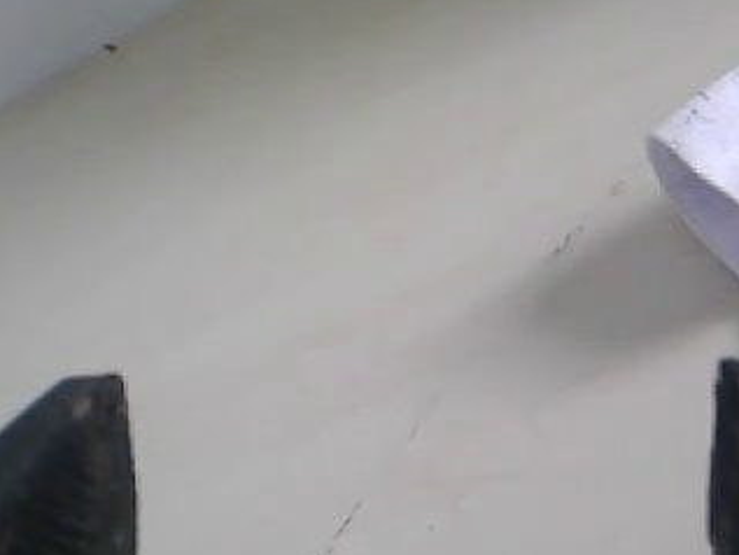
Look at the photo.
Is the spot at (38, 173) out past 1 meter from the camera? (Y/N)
N
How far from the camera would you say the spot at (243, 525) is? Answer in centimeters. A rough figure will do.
37 centimeters
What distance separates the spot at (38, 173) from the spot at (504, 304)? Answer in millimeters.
352 millimeters
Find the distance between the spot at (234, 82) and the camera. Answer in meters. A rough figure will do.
0.58 meters
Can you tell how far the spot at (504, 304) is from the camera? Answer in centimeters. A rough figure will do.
37 centimeters
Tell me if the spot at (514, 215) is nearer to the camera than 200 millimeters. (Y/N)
N
